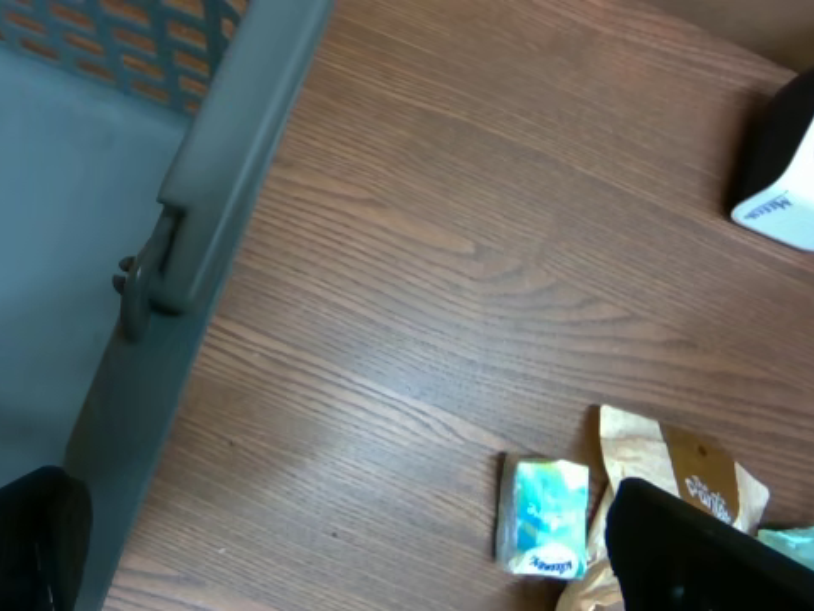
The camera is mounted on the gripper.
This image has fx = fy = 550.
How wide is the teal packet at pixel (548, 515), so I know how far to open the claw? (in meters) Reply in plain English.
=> My estimate is 0.056 m.
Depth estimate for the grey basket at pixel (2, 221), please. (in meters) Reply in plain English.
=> 0.340 m.
